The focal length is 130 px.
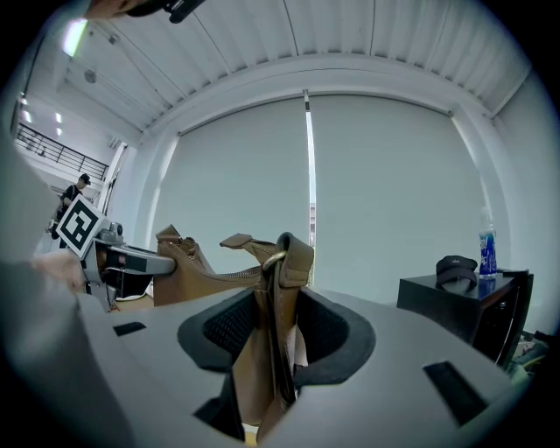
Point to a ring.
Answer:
(274, 260)

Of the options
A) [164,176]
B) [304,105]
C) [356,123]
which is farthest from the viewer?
[164,176]

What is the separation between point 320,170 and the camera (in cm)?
82.1

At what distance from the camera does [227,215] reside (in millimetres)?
929

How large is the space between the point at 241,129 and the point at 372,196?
1222 mm

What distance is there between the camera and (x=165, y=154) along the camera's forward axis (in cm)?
127.5

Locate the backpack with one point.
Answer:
(197, 262)

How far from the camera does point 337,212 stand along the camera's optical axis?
74.9 cm

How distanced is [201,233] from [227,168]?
1.887 feet

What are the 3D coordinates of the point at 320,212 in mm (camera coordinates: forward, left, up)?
(775, -246, 46)

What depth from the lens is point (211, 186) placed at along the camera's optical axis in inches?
40.34

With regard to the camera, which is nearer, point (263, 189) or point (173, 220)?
point (263, 189)

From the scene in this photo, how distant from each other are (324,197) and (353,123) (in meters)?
0.692

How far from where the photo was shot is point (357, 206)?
0.724m

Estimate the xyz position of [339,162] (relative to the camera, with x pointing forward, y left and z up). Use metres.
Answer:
(0.798, -0.396, 0.387)

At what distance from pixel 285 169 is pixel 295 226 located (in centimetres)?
40.5

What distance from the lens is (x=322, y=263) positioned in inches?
28.32

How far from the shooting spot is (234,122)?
1120 mm

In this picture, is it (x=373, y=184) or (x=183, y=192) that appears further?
(x=183, y=192)
